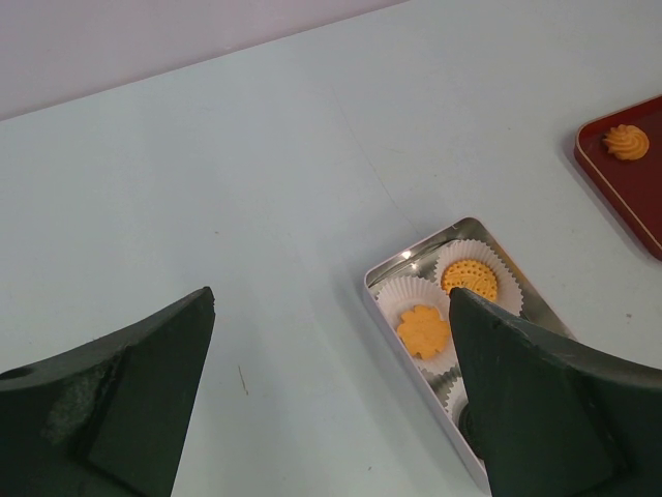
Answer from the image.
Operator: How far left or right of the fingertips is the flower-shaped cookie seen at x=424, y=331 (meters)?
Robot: It comes to 0.077 m to the right.
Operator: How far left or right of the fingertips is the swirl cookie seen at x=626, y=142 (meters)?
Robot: It comes to 0.296 m to the right.
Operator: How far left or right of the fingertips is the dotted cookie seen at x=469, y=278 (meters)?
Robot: It comes to 0.119 m to the right.
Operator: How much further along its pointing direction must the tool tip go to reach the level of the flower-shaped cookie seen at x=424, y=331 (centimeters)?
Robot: 8.0 cm more.
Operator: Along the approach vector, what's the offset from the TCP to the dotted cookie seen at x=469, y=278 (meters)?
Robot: It's 0.124 m.
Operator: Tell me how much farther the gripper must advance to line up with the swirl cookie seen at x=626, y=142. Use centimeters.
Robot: 25.7 cm from the fingertips.
